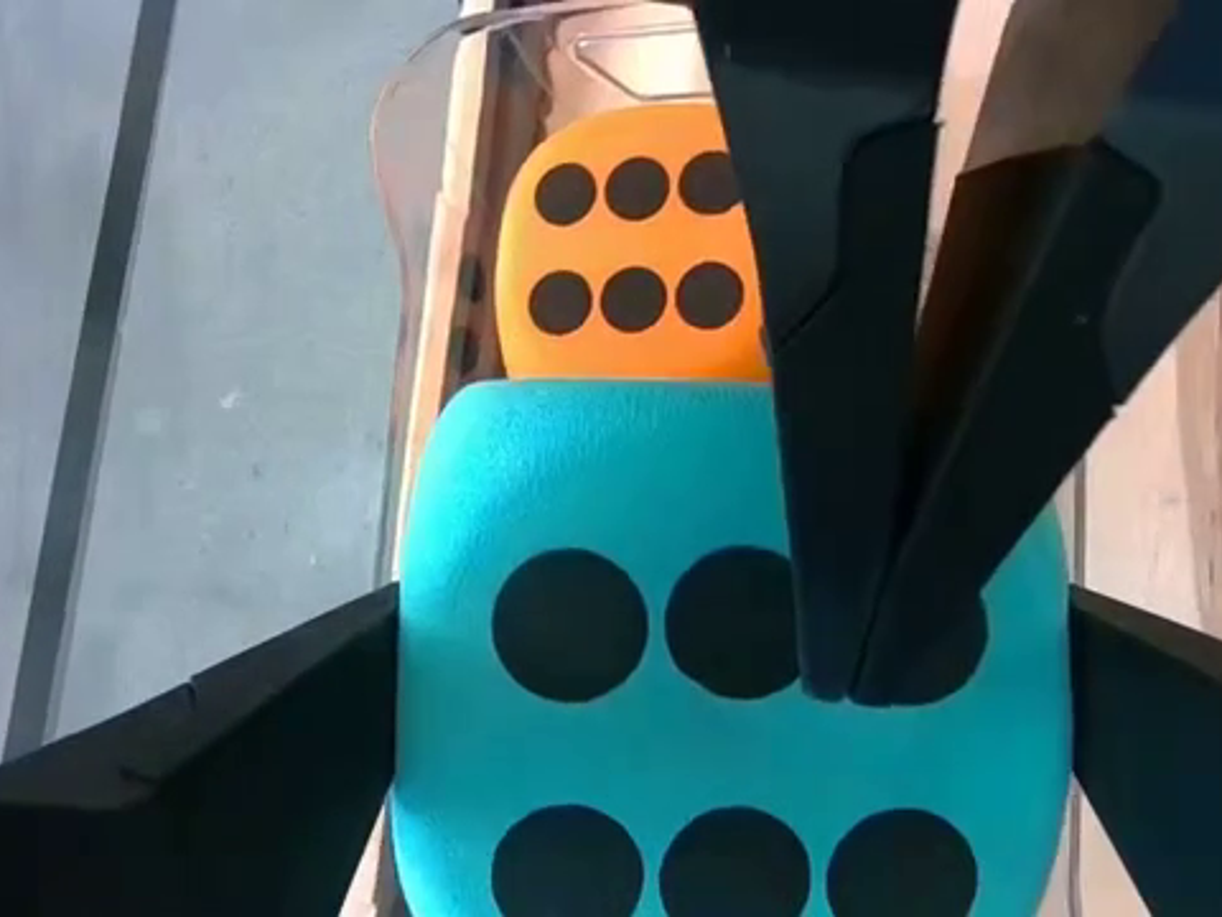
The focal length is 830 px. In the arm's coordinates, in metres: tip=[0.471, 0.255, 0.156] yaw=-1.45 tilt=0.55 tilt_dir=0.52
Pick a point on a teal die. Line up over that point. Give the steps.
Teal die: pixel (596, 739)
Where the gripper would land: (732, 610)
Offset right in the picture ≈ -0.013 m
Offset up in the picture ≈ -0.014 m
Picture right, in the arm's axes = (cos(yaw), sin(yaw)) = (cos(-1.45), sin(-1.45)) = (0.121, -0.993)
Picture up, in the arm's axes = (-sin(yaw), cos(yaw)) = (0.993, 0.121)
Move = offset right × picture right + offset up × picture up = -0.013 × (0.121, -0.993) + (-0.014) × (0.993, 0.121) = (-0.015, 0.011) m
New position = tip + move = (0.471, 0.255) + (-0.015, 0.011) = (0.456, 0.266) m
Length of the move = √((-0.015)² + 0.011²) = 0.019 m
Lined up already (within 0.02 m)? 0.019 < 0.02, so yes
